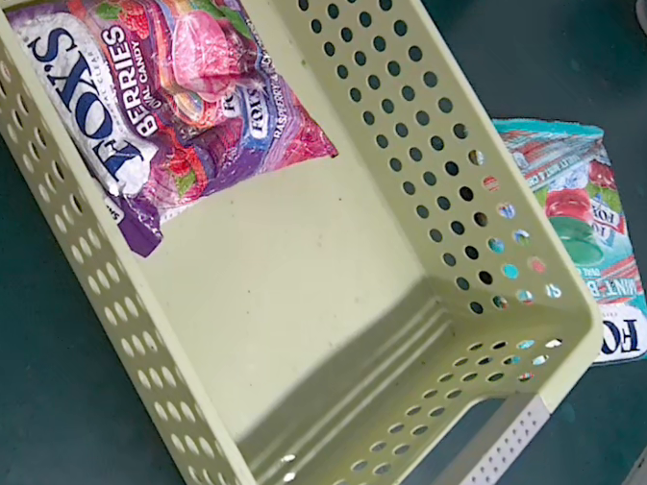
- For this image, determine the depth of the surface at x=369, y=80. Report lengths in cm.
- 38.3 cm.
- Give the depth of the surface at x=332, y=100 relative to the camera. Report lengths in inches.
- 15.4 in from the camera.
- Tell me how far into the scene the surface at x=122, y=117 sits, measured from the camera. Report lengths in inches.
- It's 10.7 in away.
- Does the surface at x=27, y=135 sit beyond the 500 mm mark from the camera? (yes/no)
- no
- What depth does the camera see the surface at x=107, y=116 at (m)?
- Estimated at 0.268 m.
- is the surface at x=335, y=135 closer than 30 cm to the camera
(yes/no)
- no
